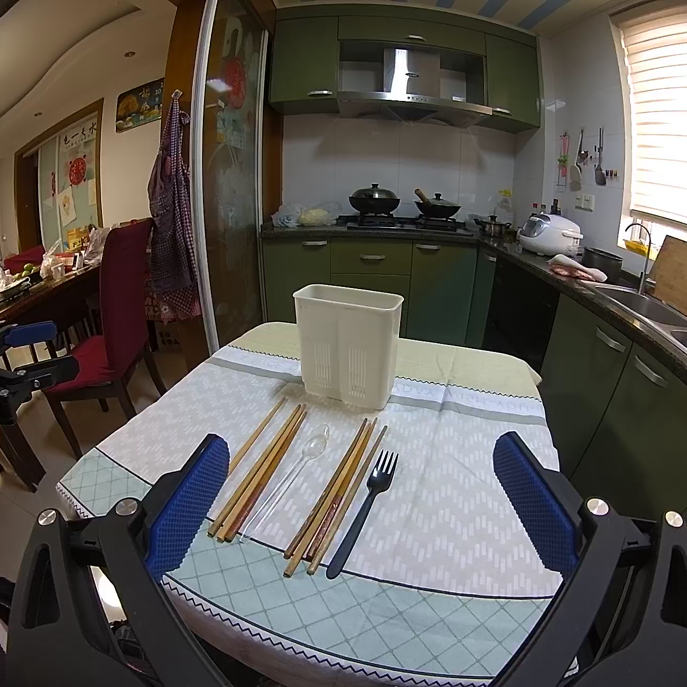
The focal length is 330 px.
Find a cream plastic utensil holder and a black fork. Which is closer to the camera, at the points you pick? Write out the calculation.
Cream plastic utensil holder: pixel (346, 327), depth ≈ 42.0 cm
Black fork: pixel (379, 483), depth ≈ 34.5 cm
Depths: 34.5 < 42.0
Closer: black fork
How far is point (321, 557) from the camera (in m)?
0.259
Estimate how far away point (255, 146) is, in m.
1.535
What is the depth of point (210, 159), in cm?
103.9
